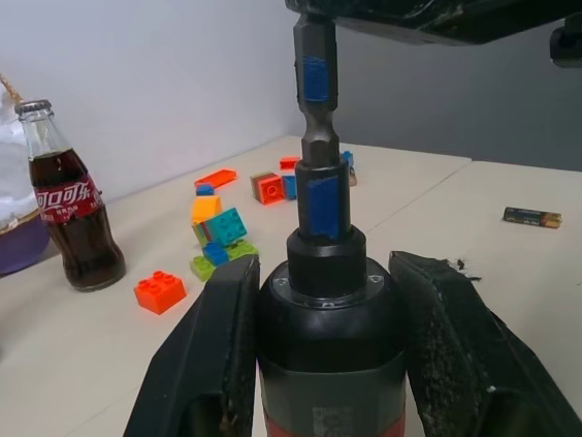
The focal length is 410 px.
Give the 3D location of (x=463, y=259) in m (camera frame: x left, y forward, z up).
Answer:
(-0.155, 0.364, -0.037)

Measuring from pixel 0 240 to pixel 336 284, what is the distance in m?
0.493

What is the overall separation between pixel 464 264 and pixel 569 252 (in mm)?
91

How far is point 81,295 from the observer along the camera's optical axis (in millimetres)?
409

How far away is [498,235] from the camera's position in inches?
15.56

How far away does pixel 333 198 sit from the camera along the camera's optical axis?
0.253 feet

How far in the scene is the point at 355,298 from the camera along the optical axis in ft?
0.264

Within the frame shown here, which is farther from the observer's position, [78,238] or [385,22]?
[78,238]

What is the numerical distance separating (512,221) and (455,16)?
400mm

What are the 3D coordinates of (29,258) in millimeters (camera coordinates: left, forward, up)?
(311, 481, -48)

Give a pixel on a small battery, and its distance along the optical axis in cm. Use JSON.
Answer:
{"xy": [530, 218], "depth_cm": 40.0}

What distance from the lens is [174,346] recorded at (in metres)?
0.066

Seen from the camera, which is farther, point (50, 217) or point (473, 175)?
point (473, 175)

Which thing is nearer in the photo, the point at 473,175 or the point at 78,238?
the point at 78,238

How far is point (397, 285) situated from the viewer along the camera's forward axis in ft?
0.289

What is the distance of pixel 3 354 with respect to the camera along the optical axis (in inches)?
13.29

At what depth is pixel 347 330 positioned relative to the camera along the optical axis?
7.6cm
